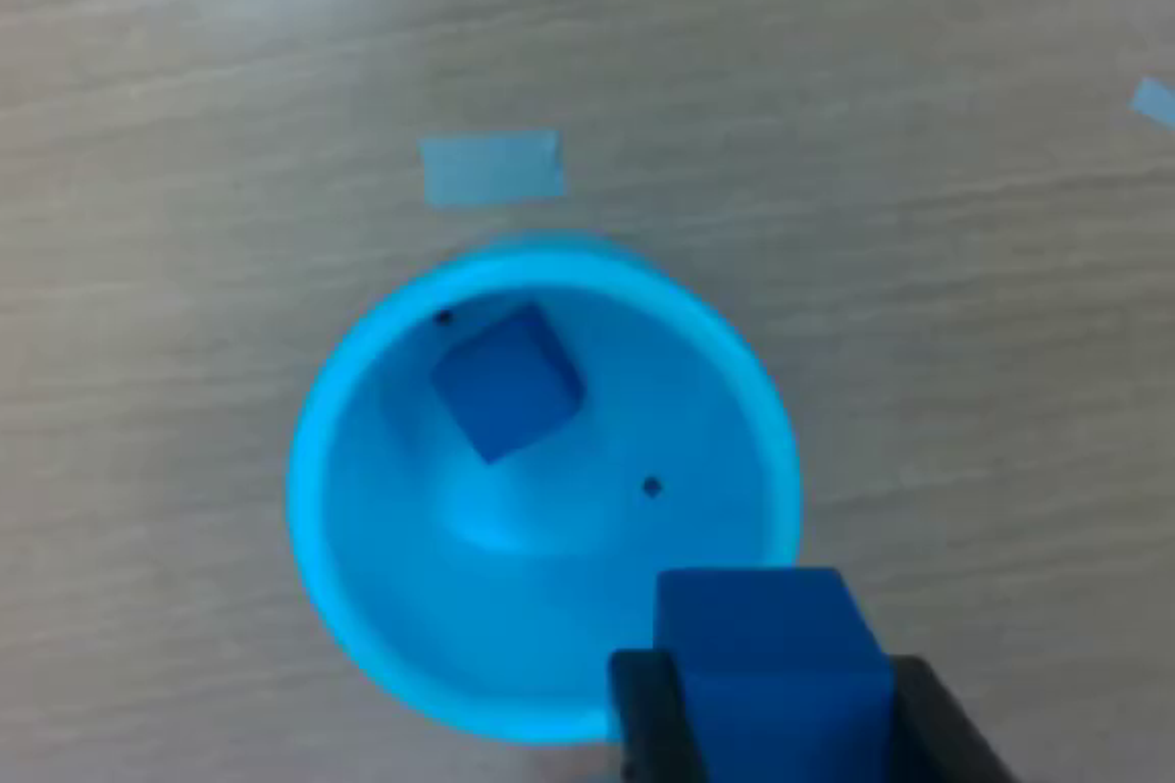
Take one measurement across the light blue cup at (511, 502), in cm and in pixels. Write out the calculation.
Actual size: about 9.9 cm
Opposite edges: (352, 657), (711, 310)
Size in the image = sqrt((711 - 352)^2 + (657 - 310)^2) = 499 px
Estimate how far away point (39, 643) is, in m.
0.332
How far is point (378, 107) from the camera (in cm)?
29.7
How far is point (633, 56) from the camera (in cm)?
29.2
